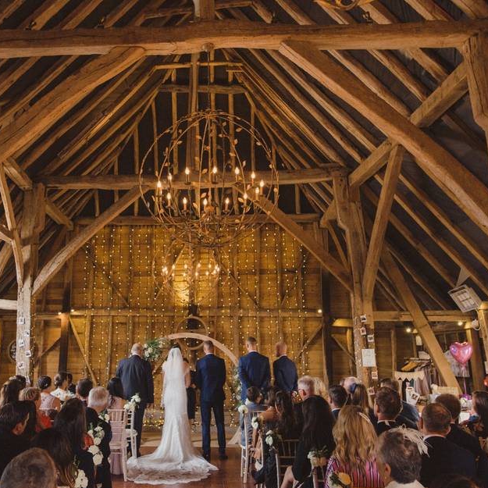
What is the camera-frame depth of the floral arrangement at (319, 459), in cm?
333.6
